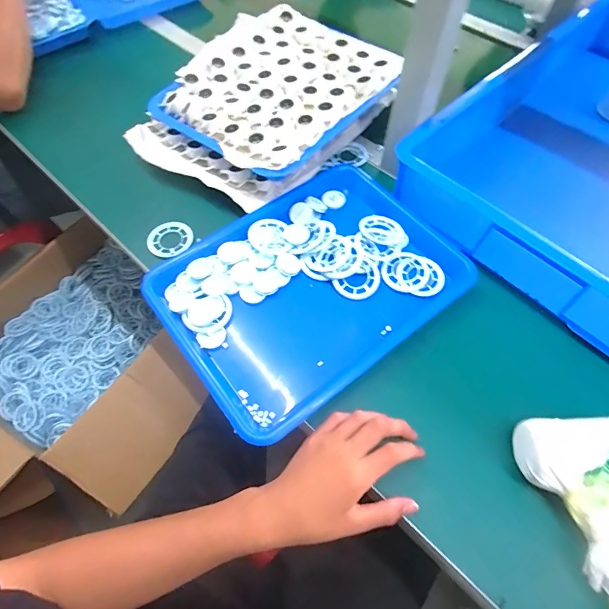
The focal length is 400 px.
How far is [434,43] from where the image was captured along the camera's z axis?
0.432m

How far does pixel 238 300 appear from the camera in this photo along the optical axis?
478 millimetres

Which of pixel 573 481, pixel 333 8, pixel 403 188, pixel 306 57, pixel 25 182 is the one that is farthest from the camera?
pixel 333 8

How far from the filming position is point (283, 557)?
519mm

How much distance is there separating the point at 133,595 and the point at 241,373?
21.5 centimetres

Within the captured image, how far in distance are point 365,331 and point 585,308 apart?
0.241m

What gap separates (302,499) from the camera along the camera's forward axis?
35.6 centimetres

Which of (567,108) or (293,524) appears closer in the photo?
(293,524)

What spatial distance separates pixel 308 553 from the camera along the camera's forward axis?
0.517 metres

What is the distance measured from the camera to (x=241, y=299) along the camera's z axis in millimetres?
479

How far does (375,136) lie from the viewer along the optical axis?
622 mm

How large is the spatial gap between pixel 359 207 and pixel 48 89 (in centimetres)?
69.6

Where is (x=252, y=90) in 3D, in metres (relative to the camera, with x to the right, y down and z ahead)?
(-0.074, -0.304, 0.566)

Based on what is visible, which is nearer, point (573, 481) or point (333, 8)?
point (573, 481)

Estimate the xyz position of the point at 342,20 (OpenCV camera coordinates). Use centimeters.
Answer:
(12.4, -93.0, 130.3)

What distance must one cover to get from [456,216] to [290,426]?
326 mm

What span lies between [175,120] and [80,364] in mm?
626

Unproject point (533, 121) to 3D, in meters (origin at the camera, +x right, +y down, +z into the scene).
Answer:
(0.366, -0.292, 0.636)

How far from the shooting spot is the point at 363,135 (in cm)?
61.3

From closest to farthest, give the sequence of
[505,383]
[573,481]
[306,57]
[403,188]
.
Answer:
[573,481], [505,383], [403,188], [306,57]

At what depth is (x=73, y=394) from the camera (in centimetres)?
88.9

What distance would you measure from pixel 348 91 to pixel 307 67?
0.079m

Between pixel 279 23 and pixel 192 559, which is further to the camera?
pixel 279 23
